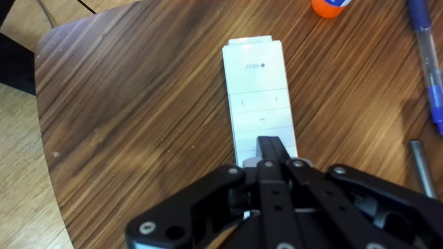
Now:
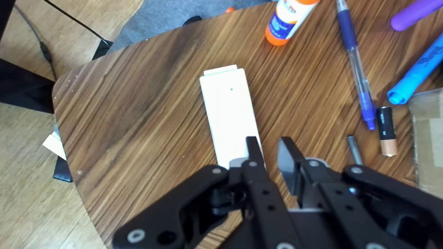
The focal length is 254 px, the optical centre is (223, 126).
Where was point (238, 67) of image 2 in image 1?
[273, 38]
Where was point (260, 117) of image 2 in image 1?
[297, 105]
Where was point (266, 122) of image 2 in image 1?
[305, 113]
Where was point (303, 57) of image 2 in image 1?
[357, 35]
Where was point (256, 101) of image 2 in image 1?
[293, 85]
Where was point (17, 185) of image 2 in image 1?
[12, 176]
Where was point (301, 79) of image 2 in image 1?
[354, 62]
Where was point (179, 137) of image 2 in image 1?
[190, 121]
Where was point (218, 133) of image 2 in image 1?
[243, 119]
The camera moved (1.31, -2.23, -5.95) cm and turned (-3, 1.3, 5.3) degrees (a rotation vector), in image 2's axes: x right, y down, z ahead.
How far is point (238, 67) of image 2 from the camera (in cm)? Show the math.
Match in image 1: (273, 38)
Lens distortion: small
With the camera's turn undone = (273, 38) rotated by (3, -1.3, -5.3) degrees = (259, 19)
Parallax in y = 19 − 67 = -48 px
Pixels from centre = 19 − 126 = -107 px
Depth = (focal length × move down − pixels from centre × move ahead) ÷ parallax = (254 × (-2.23) − (-107) × (-5.95)) ÷ (-48) = (-566.42 − 636.65) ÷ (-48) = -1203.07 ÷ (-48) = 25.1 cm
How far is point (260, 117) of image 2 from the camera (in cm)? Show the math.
Match in image 1: (297, 105)
Lens distortion: small
With the camera's turn undone = (297, 105) rotated by (3, -1.3, -5.3) degrees = (288, 85)
Parallax in y = 85 − 117 = -32 px
Pixels from centre = 85 − 126 = -41 px
Depth = (focal length × move down − pixels from centre × move ahead) ÷ parallax = (254 × (-2.23) − (-41) × (-5.95)) ÷ (-32) = (-566.42 − 243.95) ÷ (-32) = -810.37 ÷ (-32) = 25.3 cm
